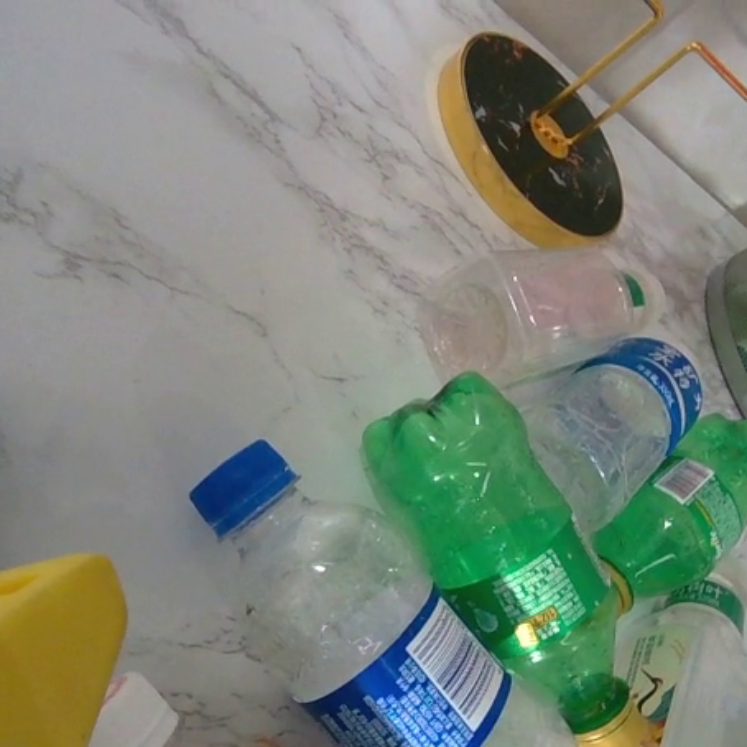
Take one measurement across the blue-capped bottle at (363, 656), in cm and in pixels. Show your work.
True size: about 5.2 cm
Edge pixels: (304, 709), (438, 592)
Size in the image = sqrt((438 - 304)^2 + (709 - 592)^2) = 178 px
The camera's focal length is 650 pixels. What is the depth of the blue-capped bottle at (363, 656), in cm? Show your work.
Distance from the camera = focal length * true size / size in the image = 650 * 5.2 / 178 = 19.0 cm
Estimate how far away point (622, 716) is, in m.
0.248
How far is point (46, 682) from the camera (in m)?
0.079
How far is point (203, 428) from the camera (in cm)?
22.7
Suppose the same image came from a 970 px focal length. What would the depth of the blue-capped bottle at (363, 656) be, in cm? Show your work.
Distance from the camera = focal length * true size / size in the image = 970 * 5.2 / 178 = 28.3 cm
